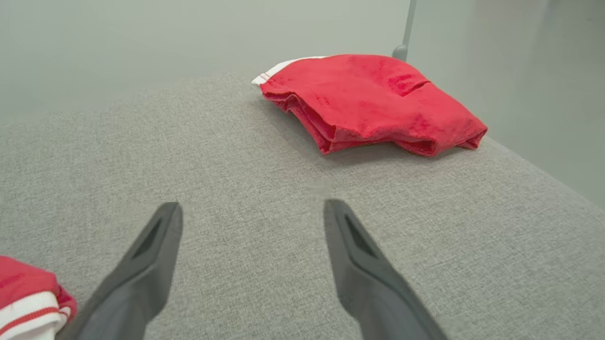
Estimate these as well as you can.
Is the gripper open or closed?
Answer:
The gripper is open.
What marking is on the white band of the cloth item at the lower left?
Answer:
A red stripe
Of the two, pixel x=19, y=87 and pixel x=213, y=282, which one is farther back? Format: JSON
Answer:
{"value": "pixel x=19, y=87"}
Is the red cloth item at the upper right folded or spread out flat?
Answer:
Folded
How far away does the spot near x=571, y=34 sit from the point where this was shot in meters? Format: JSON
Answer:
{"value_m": 2.640}
